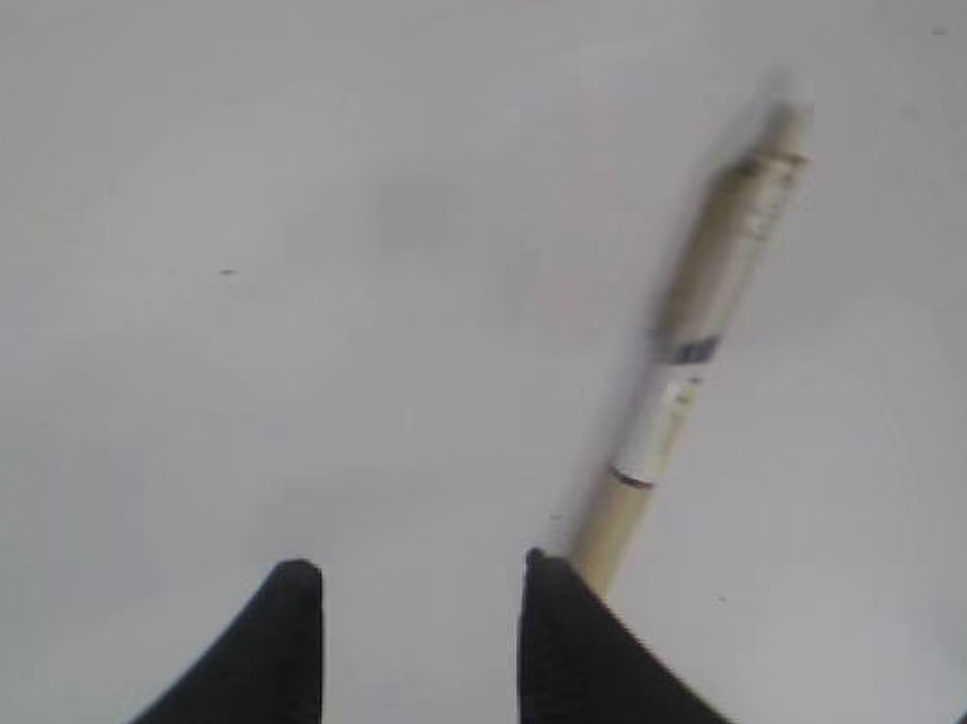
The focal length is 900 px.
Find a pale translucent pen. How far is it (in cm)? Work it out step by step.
Location: (747, 201)
Edge pixels: (659, 332), (712, 357)
Span in pixels = sqrt((712 - 659)**2 + (357 - 332)**2) = 59 px
Actual span ~ 1.3 cm
Distance = focal length * actual span / span in pixels = 900 * 1.3 / 59 = 19.8 cm
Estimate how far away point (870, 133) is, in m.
0.20
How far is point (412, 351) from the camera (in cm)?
22.4
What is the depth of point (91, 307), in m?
0.22
